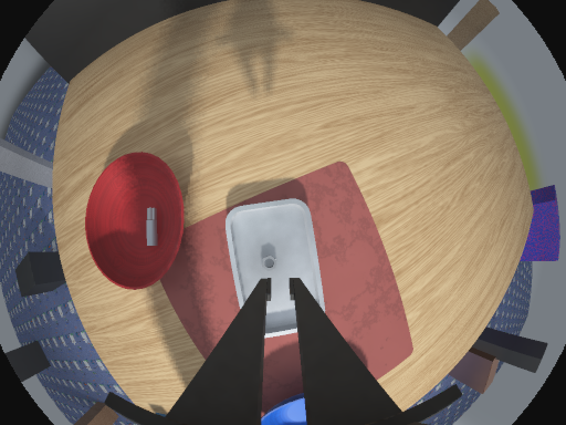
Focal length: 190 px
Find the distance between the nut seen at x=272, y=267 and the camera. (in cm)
~21.6 centimetres
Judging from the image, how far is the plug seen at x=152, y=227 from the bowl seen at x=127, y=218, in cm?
~5.5 centimetres
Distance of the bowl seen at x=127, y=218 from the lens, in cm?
~20.8 centimetres
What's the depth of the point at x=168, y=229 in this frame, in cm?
~21.3 centimetres
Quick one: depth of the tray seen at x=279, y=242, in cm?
~22.9 centimetres
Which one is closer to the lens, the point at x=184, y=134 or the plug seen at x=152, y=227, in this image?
the plug seen at x=152, y=227
